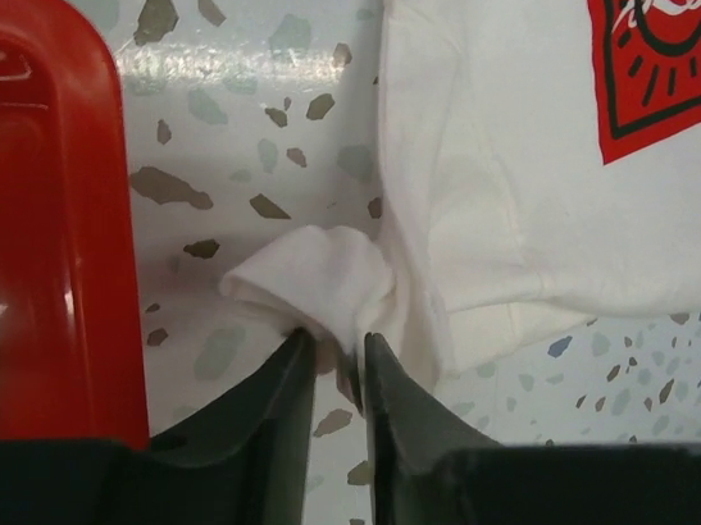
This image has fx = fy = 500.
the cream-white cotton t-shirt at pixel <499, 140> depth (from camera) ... 248mm.
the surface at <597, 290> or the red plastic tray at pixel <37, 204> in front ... The red plastic tray at pixel <37, 204>.
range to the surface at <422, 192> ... 211mm.
